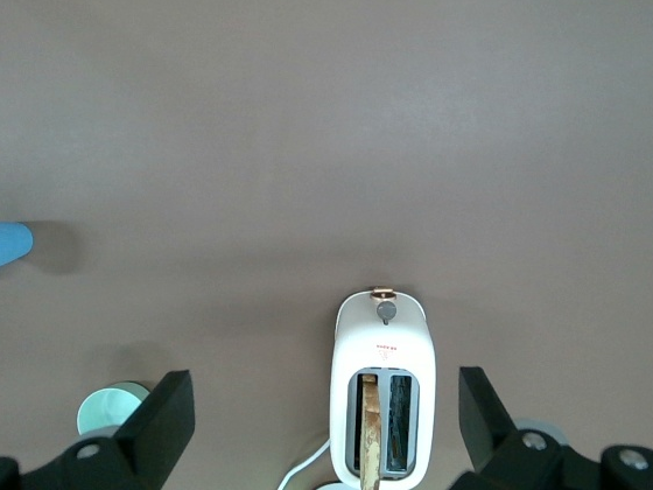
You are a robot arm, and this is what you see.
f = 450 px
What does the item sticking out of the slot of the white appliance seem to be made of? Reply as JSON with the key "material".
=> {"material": "bread"}
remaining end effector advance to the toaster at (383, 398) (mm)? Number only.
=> 376
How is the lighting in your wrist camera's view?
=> Fairly dim, with soft shadows
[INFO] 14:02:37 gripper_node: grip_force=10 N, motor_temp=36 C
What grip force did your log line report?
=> The log line reported a grip force of 10 N.
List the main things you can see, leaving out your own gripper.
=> White toaster with bread, pale green cup, blue object, white cord, grey surface
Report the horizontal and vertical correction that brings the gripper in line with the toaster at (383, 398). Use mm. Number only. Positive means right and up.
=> 48, -219
